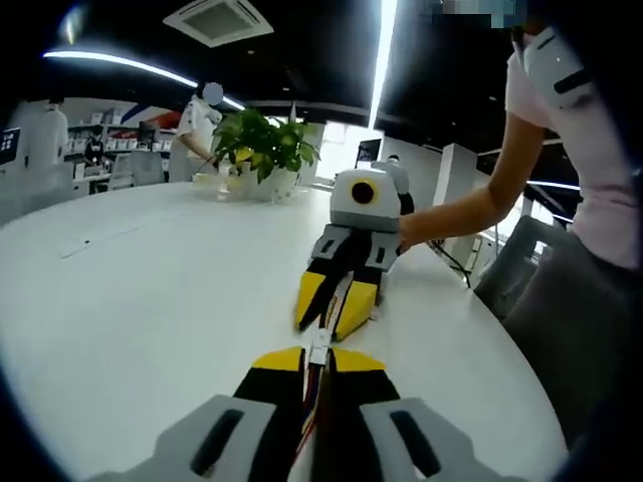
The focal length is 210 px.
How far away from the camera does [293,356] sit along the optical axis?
3.62 inches

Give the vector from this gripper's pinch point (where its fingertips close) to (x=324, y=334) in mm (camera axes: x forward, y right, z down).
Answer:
(12, 5, 9)

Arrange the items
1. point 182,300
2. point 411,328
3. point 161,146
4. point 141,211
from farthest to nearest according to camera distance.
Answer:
point 161,146 → point 141,211 → point 411,328 → point 182,300

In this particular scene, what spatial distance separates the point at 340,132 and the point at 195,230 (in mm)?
5614

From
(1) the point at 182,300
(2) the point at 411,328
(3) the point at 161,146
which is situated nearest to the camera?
(1) the point at 182,300

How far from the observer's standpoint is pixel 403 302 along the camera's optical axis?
0.226m

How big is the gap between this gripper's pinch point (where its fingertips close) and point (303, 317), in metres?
0.031

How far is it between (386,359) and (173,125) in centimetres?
618.6

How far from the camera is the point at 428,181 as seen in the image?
16.158 feet

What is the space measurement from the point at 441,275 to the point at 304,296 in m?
0.291

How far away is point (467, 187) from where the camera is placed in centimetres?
415.3

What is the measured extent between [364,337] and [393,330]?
3.4 cm

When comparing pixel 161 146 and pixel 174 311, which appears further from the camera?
pixel 161 146

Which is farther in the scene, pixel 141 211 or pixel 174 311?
pixel 141 211

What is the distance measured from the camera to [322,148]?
511.5 cm

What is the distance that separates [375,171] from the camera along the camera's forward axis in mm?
198

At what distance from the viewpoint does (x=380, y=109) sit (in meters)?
3.899

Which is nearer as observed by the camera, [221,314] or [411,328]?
[221,314]

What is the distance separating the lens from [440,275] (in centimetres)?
33.7

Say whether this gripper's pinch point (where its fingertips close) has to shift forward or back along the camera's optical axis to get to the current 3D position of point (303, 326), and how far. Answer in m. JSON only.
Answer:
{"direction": "forward", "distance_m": 0.031}

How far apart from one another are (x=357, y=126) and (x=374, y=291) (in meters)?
5.807

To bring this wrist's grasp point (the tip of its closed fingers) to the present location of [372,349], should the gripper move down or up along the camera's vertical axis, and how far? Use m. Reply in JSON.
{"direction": "down", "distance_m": 0.028}

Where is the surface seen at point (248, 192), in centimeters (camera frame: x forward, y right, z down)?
(64.1, -23.5, -18.1)

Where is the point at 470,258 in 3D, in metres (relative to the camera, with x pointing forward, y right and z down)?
(3.418, 2.964, 0.208)

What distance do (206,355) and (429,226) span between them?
322mm

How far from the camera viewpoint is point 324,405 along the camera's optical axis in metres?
0.083

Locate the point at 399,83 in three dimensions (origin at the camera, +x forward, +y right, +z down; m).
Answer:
(2.694, 1.383, -2.902)
